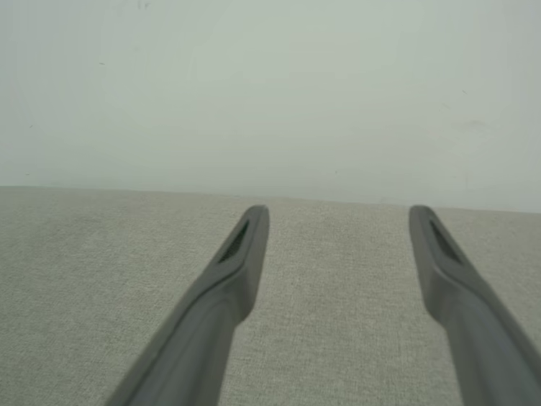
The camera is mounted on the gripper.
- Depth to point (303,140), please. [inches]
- Maybe 24.7 in.
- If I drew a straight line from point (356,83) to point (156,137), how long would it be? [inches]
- approx 15.4 in
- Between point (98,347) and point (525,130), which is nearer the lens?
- Point (98,347) is closer to the camera.
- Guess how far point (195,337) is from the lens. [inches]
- 2.8 in, roughly.
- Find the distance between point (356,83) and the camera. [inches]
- That's 21.8 in.
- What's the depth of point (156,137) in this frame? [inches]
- Point (156,137) sits about 28.0 in away.
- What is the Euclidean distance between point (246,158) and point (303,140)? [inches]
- About 4.7 in apart.
